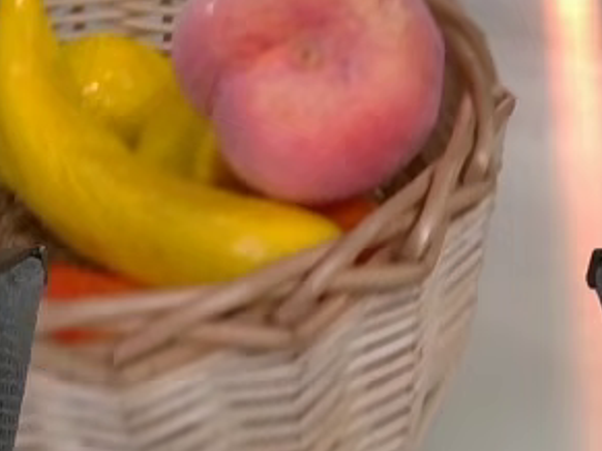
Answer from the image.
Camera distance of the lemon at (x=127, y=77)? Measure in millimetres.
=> The lemon at (x=127, y=77) sits about 283 mm away.
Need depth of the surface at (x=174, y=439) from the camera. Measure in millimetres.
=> Looks like 176 mm.
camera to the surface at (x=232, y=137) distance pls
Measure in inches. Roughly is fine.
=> Around 8 in.
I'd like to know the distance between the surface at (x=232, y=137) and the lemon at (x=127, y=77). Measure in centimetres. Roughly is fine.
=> That's roughly 9 cm.
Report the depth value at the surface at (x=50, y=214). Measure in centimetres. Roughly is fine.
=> 24 cm or so.
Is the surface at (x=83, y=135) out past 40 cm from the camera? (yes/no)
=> No.
